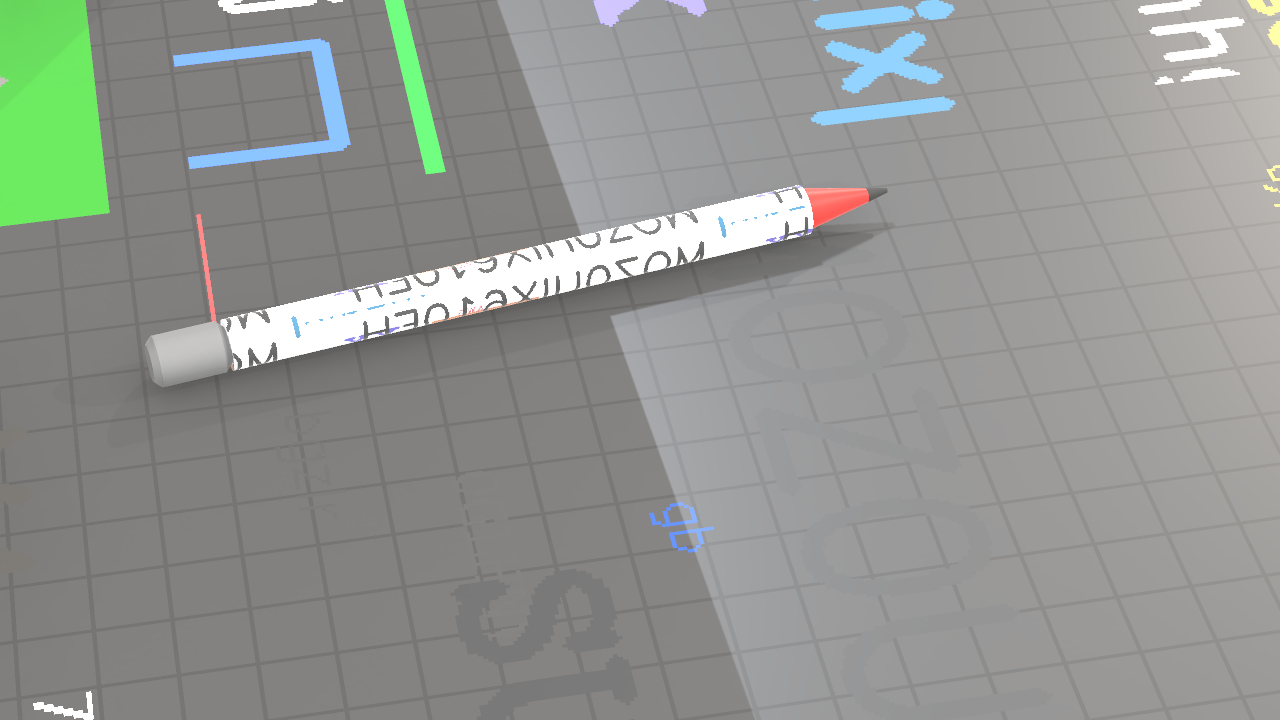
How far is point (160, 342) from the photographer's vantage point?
440 millimetres

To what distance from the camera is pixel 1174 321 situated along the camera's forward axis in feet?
1.49

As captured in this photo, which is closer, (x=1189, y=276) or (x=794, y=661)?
(x=794, y=661)

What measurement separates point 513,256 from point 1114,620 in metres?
0.10

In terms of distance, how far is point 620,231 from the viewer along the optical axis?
1.502ft

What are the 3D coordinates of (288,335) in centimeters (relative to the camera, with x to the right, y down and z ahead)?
(-4.9, -0.3, 44.4)

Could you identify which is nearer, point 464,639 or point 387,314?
point 464,639

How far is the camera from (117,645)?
0.41 meters

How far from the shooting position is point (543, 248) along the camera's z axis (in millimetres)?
455

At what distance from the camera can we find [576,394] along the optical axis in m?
0.44

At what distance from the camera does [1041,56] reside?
502mm

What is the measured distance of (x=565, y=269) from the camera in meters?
0.45

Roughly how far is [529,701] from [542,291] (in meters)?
0.08

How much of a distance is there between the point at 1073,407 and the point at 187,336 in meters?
0.12

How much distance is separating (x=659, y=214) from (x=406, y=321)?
4.6 cm

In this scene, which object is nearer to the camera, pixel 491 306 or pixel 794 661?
pixel 794 661

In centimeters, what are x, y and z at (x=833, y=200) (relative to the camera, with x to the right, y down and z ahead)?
(2.8, -2.3, 46.6)

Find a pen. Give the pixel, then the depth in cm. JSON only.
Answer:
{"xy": [494, 282], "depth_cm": 45.1}
